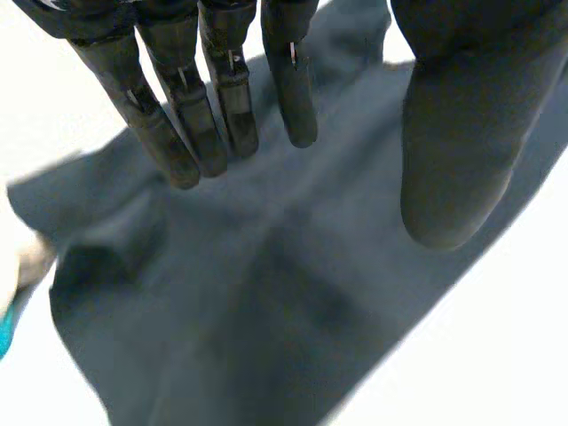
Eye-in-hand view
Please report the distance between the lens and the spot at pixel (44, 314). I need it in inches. 12.4 inches
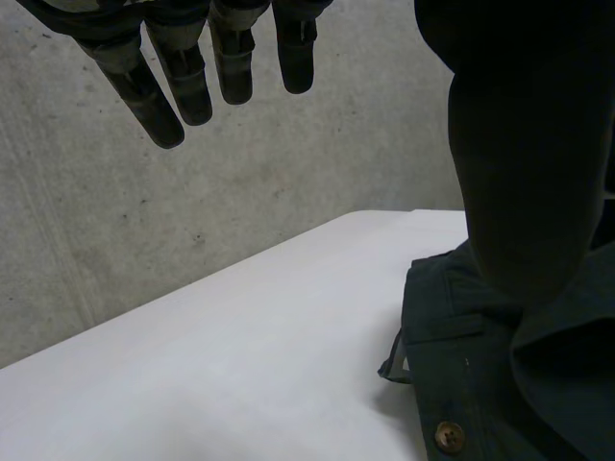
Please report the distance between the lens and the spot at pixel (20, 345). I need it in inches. 21.0 inches
